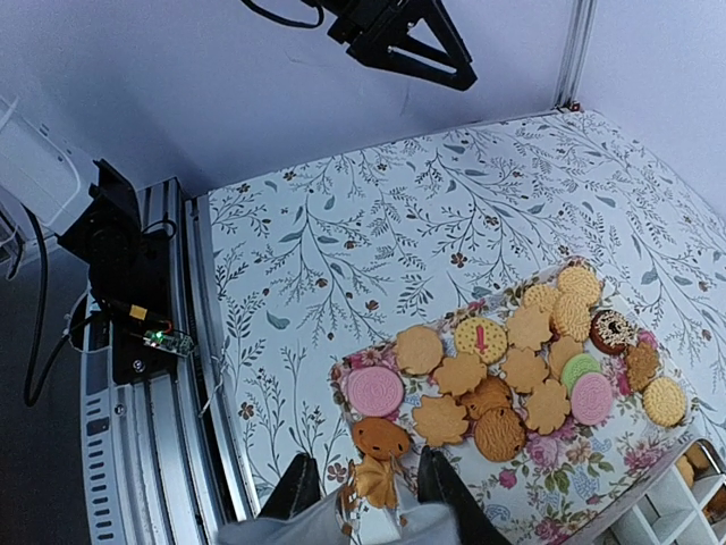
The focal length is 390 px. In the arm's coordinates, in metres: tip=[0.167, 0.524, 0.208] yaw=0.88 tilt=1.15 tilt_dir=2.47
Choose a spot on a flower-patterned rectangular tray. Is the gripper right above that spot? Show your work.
Flower-patterned rectangular tray: at (542, 452)
Spot straight below the gripper: (383, 517)
Gap right in the picture ≈ 0.127 m
Gap up in the picture ≈ 0.038 m
Picture right, in the arm's axes = (cos(yaw), sin(yaw)) = (cos(0.88), sin(0.88)) = (0.637, 0.771)
Picture up, in the arm's axes = (-sin(yaw), cos(yaw)) = (-0.771, 0.637)
Move = gap right * picture right + gap up * picture up = 0.127 * (0.637, 0.771) + 0.038 * (-0.771, 0.637) = (0.052, 0.122) m
New position = tip + move = (0.167, 0.524) + (0.052, 0.122) = (0.219, 0.646) m
Distance to move = sqrt(0.052^2 + 0.122^2) = 0.133 m
Lined up (within 0.02 m)? 0.133 >= 0.02, so no
